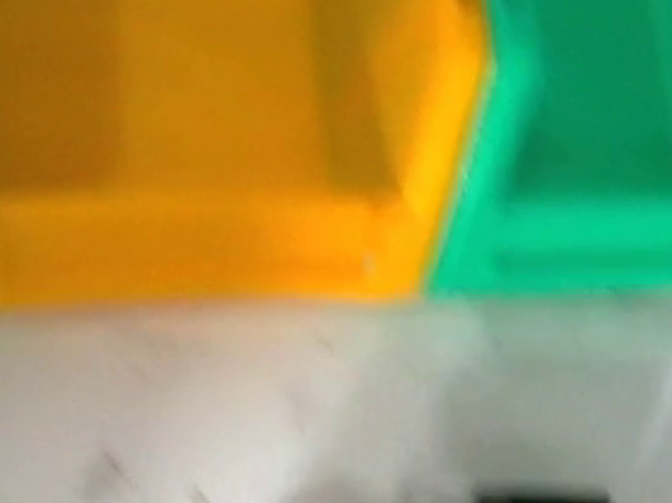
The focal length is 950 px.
### I'd like to know which is nearer the camera: the spot at x=543, y=422 or the spot at x=333, y=232. Reply in plain English.
The spot at x=333, y=232.

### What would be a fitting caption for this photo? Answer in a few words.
Blurry close-up of colourful bins

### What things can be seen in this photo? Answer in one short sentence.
Two brightly coloured bin-like objects, a pale scuffed surface and a dark object at the bottom edge are in view.

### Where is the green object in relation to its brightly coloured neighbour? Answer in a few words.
Right of the orange one

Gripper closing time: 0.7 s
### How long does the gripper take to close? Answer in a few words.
0.7 s

